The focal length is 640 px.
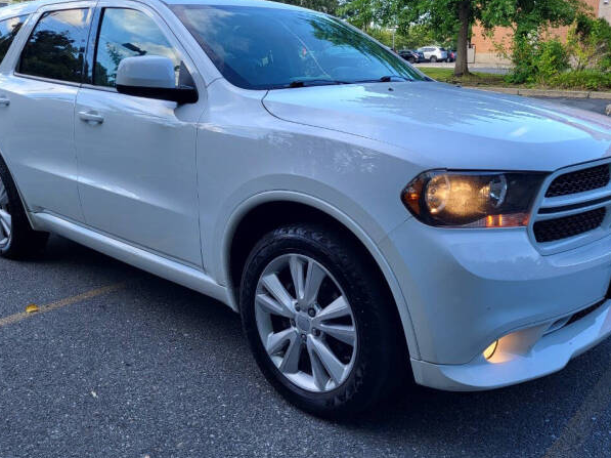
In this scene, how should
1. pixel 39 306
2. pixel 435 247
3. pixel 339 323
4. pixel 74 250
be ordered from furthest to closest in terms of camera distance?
1. pixel 74 250
2. pixel 39 306
3. pixel 339 323
4. pixel 435 247

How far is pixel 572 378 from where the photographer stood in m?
3.01

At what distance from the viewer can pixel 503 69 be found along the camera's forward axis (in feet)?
123

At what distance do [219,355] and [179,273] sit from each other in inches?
18.8

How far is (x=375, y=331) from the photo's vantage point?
92.3 inches

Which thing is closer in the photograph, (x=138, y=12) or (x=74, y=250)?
(x=138, y=12)

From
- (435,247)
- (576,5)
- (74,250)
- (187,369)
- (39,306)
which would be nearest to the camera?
(435,247)

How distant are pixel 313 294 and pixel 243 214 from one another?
48 centimetres

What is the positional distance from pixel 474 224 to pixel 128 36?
225cm

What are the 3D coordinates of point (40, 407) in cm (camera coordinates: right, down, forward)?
(-114, 77, 279)

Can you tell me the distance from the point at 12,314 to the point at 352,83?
2.36m

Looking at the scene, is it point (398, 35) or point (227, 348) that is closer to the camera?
point (227, 348)

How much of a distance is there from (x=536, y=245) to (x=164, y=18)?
2.14 metres

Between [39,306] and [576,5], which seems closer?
[39,306]

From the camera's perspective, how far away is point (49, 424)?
2662 millimetres

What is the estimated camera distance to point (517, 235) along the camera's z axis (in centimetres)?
219

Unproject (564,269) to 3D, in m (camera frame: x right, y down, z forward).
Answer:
(0.91, 0.14, 2.25)

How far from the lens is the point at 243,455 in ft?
8.08

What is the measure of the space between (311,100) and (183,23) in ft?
3.04

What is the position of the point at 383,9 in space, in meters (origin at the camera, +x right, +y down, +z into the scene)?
(2.60, -7.31, 21.55)

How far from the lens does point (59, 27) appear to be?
159 inches

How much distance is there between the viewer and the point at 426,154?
219 centimetres

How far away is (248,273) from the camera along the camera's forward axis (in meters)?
2.77
